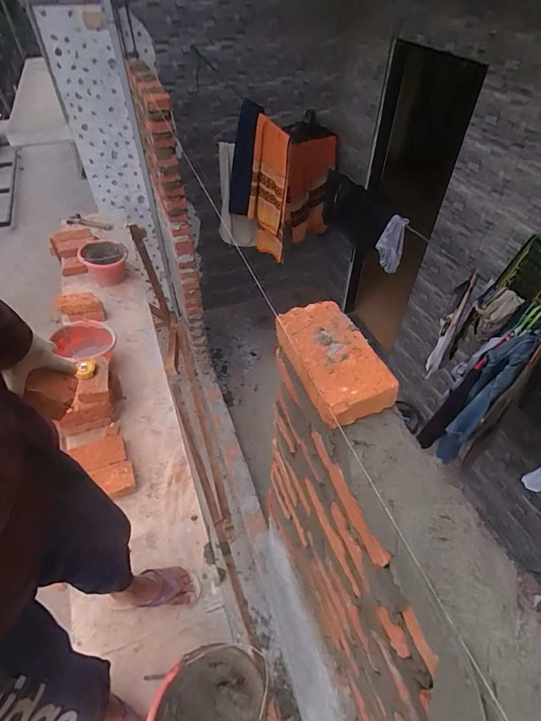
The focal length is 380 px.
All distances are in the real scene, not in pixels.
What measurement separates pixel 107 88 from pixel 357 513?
8.832ft

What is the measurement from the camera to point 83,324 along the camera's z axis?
1.611m

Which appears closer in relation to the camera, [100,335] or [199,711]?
[199,711]

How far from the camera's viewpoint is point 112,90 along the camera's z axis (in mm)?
2216

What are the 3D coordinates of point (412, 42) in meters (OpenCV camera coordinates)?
(0.808, -1.808, 2.171)

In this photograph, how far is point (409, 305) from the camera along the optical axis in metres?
2.676

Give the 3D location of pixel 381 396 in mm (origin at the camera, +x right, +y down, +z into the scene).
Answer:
(138, 45, 474)

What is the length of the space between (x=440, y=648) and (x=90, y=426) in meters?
1.343

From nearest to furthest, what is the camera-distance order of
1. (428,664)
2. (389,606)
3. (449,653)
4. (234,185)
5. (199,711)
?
(449,653)
(428,664)
(389,606)
(199,711)
(234,185)

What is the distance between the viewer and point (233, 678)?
910mm

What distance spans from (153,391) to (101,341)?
0.310 meters

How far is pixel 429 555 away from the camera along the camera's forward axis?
38.0 cm

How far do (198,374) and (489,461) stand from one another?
6.393 ft

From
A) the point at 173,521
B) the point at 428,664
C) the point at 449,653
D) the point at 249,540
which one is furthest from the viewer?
the point at 249,540

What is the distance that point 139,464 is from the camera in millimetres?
1340

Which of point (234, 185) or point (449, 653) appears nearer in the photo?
point (449, 653)

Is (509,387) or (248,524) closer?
(509,387)

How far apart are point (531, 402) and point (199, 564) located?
5.297 ft

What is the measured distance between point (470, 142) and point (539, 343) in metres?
1.121

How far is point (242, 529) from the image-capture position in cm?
222.8

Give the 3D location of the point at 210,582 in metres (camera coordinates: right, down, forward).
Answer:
(-0.174, 0.645, 1.107)

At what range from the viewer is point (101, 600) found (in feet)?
3.473

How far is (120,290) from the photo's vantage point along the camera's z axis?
77.11 inches
